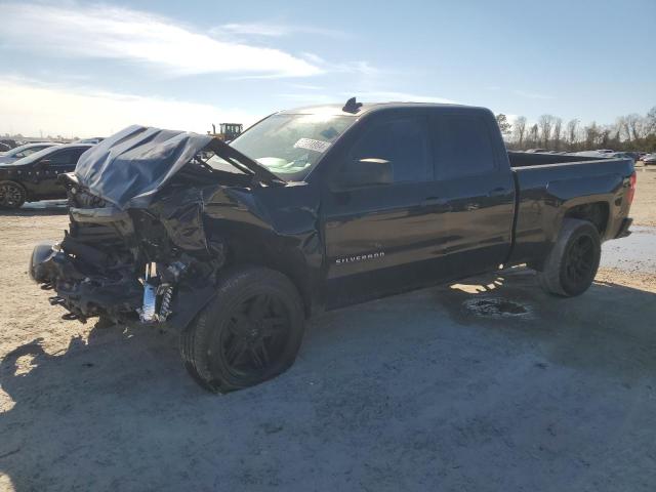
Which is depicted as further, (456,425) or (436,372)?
(436,372)

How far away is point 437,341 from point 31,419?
3054mm

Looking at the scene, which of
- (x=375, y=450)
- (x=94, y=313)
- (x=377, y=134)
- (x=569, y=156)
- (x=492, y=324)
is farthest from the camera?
(x=569, y=156)

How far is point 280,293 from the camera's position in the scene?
360 cm

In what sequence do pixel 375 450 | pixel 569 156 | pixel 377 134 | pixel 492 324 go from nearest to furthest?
pixel 375 450 < pixel 377 134 < pixel 492 324 < pixel 569 156

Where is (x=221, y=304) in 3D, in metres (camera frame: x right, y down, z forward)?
(-0.68, 0.38, 3.34)

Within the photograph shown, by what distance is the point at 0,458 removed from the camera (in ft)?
9.06

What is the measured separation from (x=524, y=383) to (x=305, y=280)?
1.75 m

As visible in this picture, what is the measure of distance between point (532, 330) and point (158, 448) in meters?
3.43

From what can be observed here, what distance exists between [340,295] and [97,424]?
1.86m

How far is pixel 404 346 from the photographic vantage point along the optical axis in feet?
14.4

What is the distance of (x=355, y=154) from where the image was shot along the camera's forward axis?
3992mm

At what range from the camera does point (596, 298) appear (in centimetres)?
586

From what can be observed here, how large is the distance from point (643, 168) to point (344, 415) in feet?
169

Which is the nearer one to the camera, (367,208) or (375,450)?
(375,450)

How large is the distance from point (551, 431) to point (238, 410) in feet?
6.36

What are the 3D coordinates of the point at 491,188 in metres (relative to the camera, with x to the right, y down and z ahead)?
(1.51, -0.53, 4.82)

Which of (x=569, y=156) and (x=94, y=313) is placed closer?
(x=94, y=313)

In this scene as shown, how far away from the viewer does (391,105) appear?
440 centimetres

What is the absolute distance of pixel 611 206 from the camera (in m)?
6.07

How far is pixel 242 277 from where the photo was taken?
3.42 m

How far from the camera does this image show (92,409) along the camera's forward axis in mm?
3289

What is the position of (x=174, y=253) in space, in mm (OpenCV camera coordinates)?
(-992, 50, 3385)
